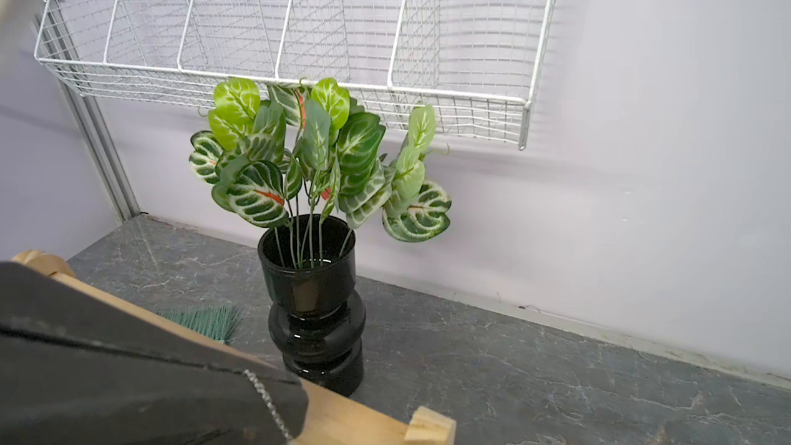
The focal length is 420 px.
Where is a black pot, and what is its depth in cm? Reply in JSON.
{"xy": [319, 314], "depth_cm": 40.2}
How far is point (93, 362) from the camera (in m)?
0.08
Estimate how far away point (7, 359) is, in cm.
7.4
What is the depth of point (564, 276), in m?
0.53
